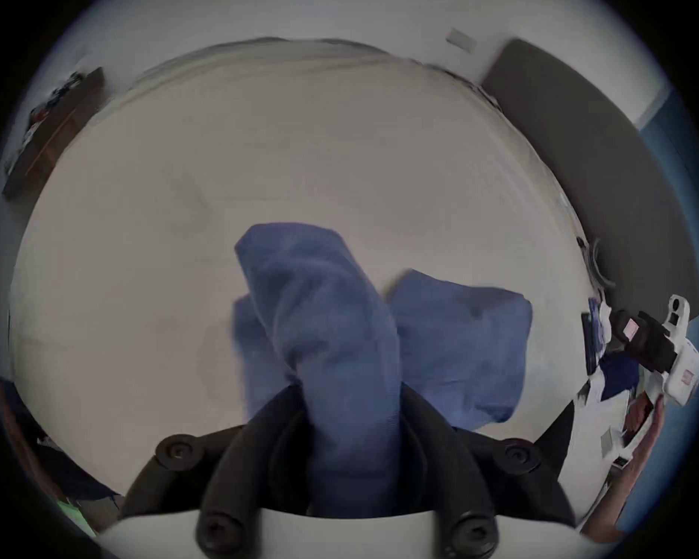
Which is the more faraway one, the point at (371, 272) or the point at (402, 116)? -> The point at (402, 116)
Would the point at (207, 414) be farther from the viewpoint than the point at (503, 195)? -> No
How far off is the point at (396, 287) from whoever took this picture, in m? -> Around 0.205 m
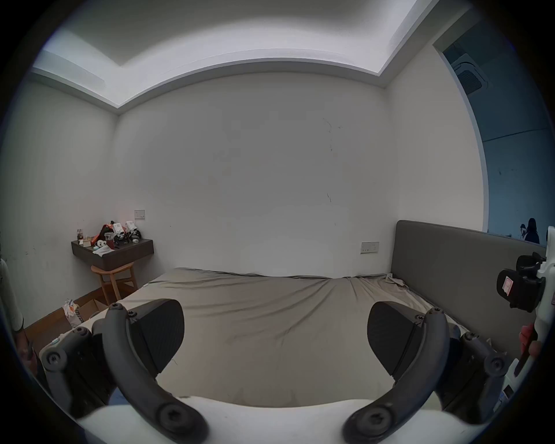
Which is the more faraway one, the point at (297, 294) or the point at (335, 270)? -> The point at (335, 270)
Would the point at (266, 217) be farther from the viewpoint than the point at (181, 351)? -> Yes
How far off is the point at (204, 267) from whoever took this picture, in m? -> Around 1.345 m
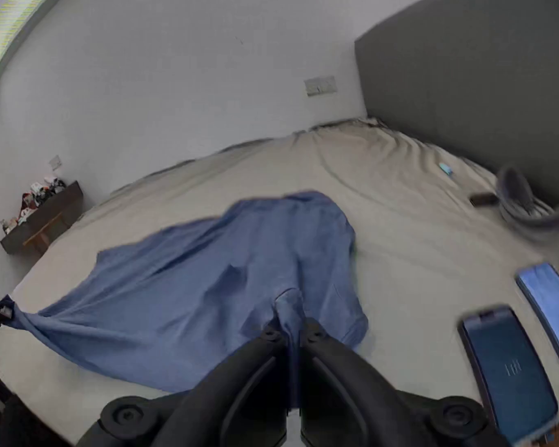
Which is the more faraway one, the point at (456, 198) or the point at (364, 265)? -> The point at (456, 198)
How far off is the point at (225, 140) from whoever took this picture, in m? -> Around 1.409 m
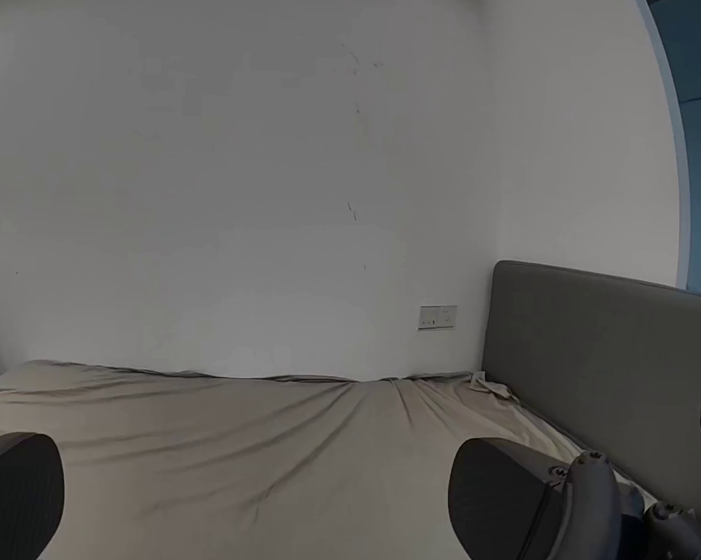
Which is the more faraway one, the point at (86, 509) or the point at (87, 223)? -> The point at (87, 223)
How far off is the point at (87, 266) from whoever took this picture, in m? -> Around 1.046 m
